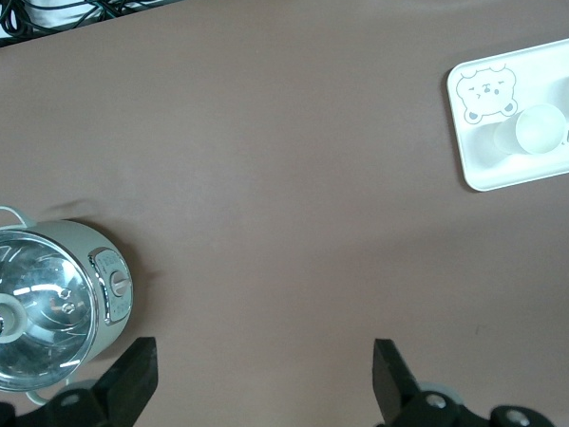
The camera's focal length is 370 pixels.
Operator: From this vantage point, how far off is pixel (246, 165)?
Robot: 647 millimetres from the camera.
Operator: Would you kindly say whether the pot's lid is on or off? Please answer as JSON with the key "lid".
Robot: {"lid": "on"}
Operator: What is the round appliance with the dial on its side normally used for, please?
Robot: Cooking or heating food
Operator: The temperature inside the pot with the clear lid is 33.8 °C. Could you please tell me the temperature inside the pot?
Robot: The temperature inside the pot is 33.8 °C.
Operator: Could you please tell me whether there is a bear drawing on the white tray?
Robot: Yes, there is a simple line drawing of a bear on the tray.
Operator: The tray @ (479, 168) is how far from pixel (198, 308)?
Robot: Best guess: 556 millimetres.
